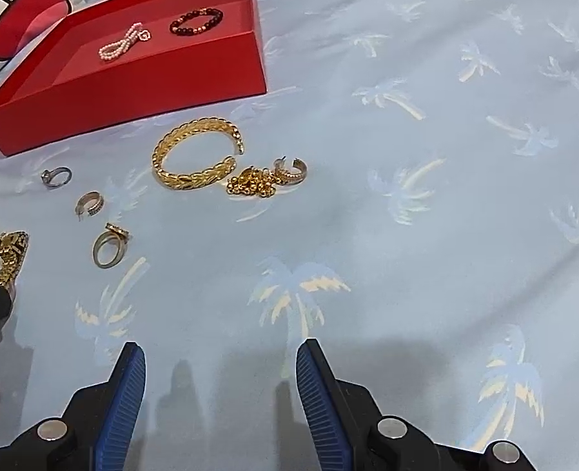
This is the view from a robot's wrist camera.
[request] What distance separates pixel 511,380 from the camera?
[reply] approximately 13.4 centimeters
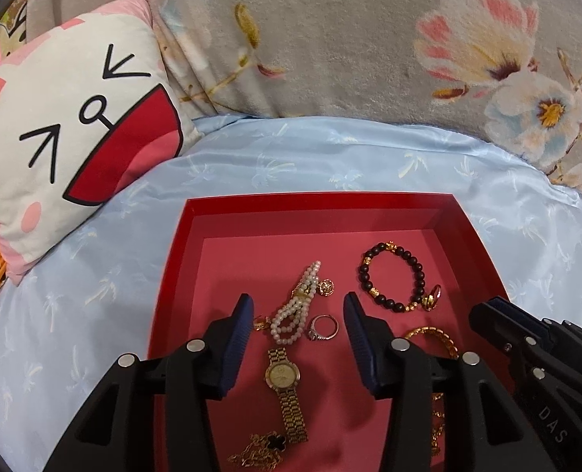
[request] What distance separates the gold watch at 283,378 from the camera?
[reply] approximately 14.0 centimeters
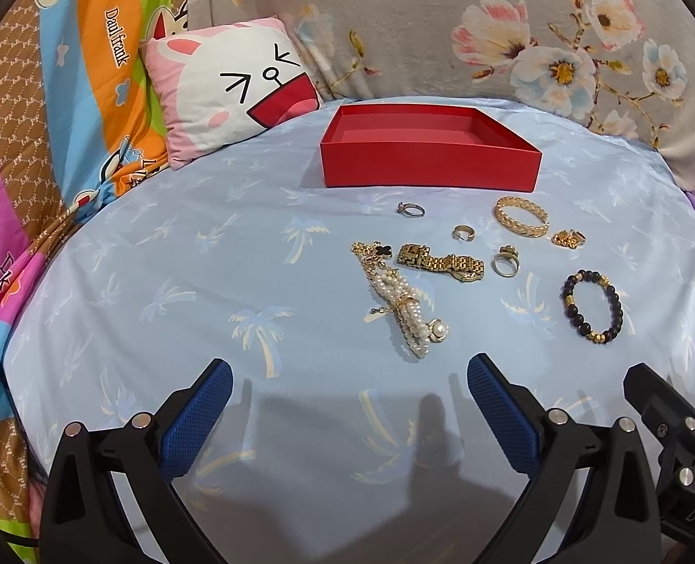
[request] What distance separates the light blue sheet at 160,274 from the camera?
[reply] approximately 21.2 centimeters
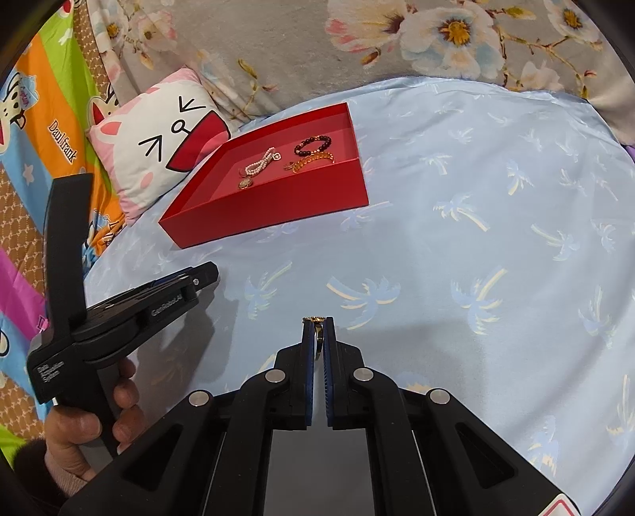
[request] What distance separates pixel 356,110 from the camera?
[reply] approximately 39.1 centimeters
